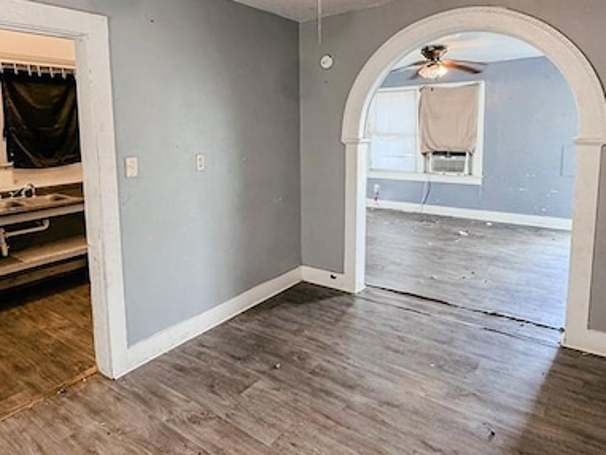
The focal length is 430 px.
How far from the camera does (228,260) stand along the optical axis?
3.23 meters

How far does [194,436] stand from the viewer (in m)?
2.10

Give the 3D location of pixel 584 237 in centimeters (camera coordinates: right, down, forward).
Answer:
(169, 4, 287)

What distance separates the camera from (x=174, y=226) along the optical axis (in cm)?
274

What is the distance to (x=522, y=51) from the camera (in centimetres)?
569

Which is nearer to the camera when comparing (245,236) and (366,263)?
(245,236)

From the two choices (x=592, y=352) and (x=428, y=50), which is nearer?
(x=592, y=352)

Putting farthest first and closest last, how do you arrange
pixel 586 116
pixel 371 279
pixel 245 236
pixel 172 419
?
pixel 371 279, pixel 245 236, pixel 586 116, pixel 172 419

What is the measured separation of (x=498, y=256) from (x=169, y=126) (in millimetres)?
3935

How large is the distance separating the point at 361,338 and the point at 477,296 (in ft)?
4.37

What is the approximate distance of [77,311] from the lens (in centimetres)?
330

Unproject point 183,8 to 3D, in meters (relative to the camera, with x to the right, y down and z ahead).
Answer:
(-0.77, -1.40, 2.51)

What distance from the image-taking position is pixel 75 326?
306 centimetres

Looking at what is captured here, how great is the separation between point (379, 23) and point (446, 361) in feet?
7.91

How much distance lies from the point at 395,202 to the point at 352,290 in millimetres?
4218

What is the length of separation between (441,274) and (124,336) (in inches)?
120

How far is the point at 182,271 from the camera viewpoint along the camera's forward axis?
2.85 metres

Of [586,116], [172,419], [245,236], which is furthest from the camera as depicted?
[245,236]

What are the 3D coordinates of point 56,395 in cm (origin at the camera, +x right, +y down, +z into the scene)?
(-136, 91, 231)

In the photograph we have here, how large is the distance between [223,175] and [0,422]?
6.25 ft

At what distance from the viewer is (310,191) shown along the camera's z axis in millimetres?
3847

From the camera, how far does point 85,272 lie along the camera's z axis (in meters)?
4.04

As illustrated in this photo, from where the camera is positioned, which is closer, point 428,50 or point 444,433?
point 444,433
